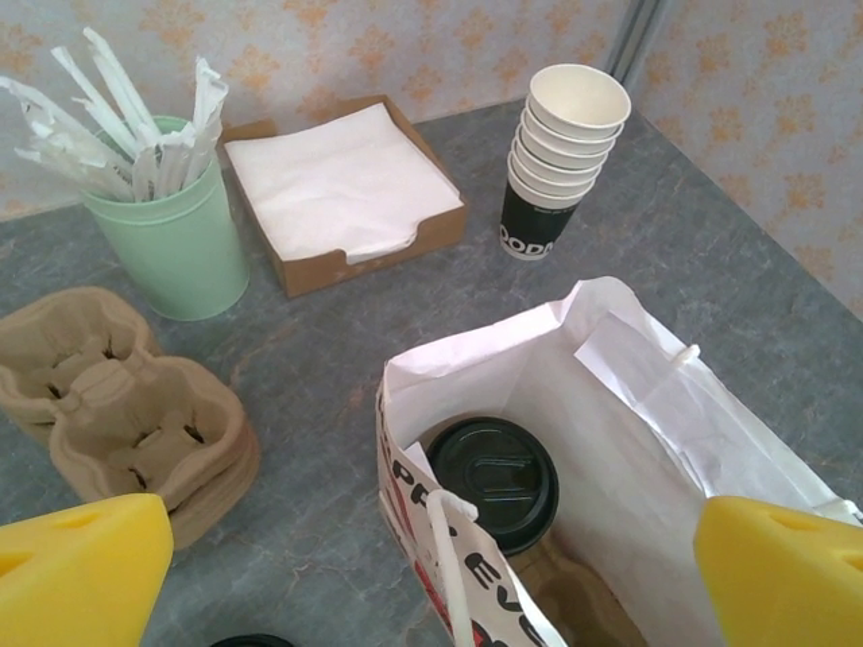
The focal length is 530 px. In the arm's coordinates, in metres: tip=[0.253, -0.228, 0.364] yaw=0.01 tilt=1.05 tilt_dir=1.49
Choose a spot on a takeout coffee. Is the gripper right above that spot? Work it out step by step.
Takeout coffee: pixel (494, 465)
Spot straight below the gripper: (367, 643)
Gap right in the image ≈ 0.070 m
Gap up in the image ≈ 0.090 m
Image right, in the arm's axes = (cos(yaw), sin(yaw)) = (cos(0.01), sin(0.01)) = (1.000, 0.010)
Image up, in the arm's axes = (-sin(yaw), cos(yaw)) = (-0.010, 1.000)
Move = gap right × image right + gap up × image up = 0.070 × (1.000, 0.010) + 0.090 × (-0.010, 1.000) = (0.069, 0.091) m
New position = tip + move = (0.253, -0.228) + (0.069, 0.091) = (0.322, -0.137) m
Length of the move = √(0.069² + 0.091²) = 0.114 m
Lined up (within 0.02 m)? 0.114 ≥ 0.02, so no
